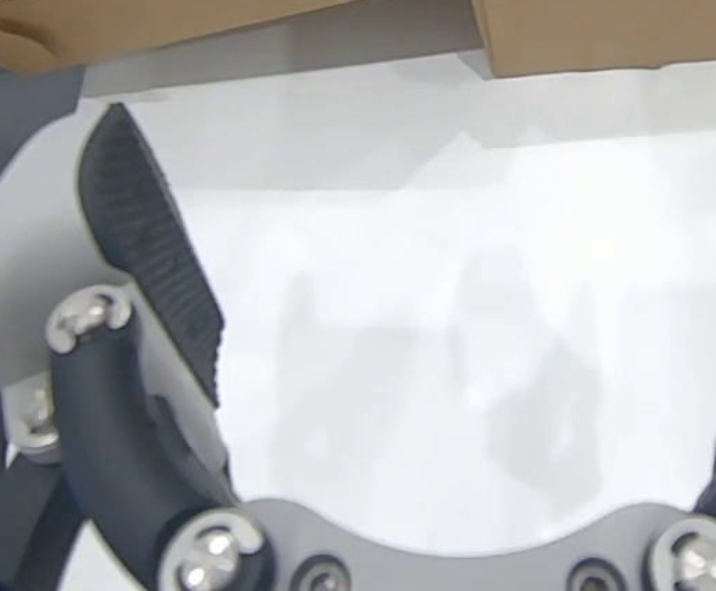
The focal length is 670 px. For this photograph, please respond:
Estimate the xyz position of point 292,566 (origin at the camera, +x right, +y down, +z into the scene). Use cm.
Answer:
(-0.6, 2.6, 7.2)

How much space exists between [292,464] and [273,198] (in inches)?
4.15

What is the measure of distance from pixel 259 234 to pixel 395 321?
0.228ft

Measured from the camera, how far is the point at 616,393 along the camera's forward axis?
24.5 cm

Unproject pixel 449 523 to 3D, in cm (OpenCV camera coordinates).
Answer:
(3.2, 7.7, 24.8)

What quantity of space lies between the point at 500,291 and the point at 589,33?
4.34 inches

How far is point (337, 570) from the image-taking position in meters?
0.074

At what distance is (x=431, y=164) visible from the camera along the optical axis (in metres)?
0.279

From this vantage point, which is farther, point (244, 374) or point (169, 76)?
point (169, 76)

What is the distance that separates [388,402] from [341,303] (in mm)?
42

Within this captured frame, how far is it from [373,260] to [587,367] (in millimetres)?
92

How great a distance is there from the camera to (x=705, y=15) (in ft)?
0.762

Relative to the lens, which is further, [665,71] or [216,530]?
[665,71]

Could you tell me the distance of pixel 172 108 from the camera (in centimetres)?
31.1

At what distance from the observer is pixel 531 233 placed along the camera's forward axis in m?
0.264

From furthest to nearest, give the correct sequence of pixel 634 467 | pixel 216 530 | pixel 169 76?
1. pixel 169 76
2. pixel 634 467
3. pixel 216 530

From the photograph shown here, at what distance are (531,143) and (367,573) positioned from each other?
0.759 ft

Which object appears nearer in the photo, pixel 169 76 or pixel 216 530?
pixel 216 530

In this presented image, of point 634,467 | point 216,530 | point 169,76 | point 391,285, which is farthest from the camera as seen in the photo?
point 169,76

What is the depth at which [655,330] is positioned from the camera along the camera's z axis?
0.246 m

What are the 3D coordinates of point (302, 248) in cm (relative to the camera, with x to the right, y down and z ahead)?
(-2.3, -2.0, 28.2)

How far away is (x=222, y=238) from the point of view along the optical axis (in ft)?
0.954

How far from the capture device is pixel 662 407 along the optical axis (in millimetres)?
241
